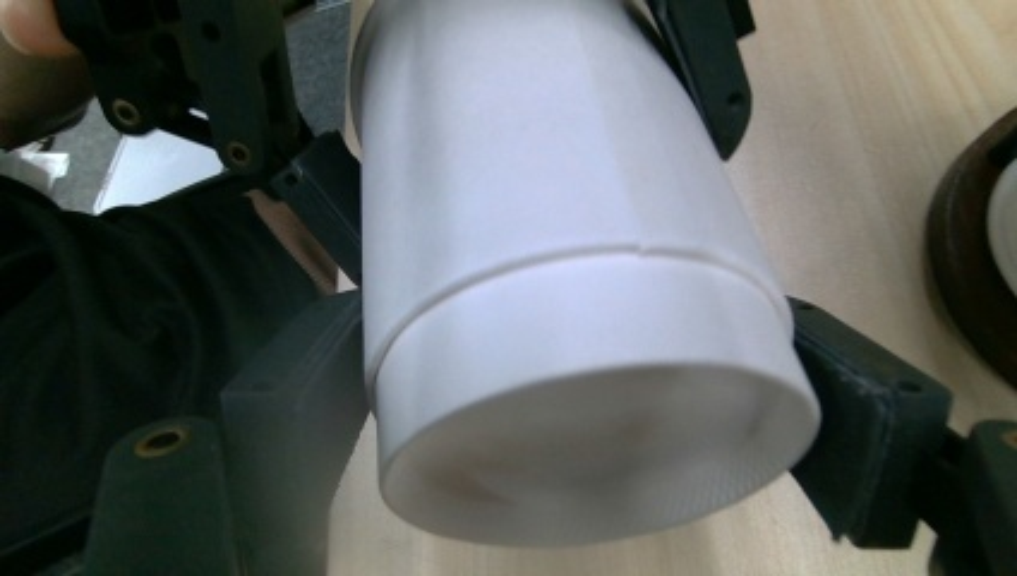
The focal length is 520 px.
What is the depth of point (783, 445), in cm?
6.9
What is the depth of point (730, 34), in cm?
8.9
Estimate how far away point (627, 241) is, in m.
0.057
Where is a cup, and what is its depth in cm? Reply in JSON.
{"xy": [564, 298], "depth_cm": 5.4}
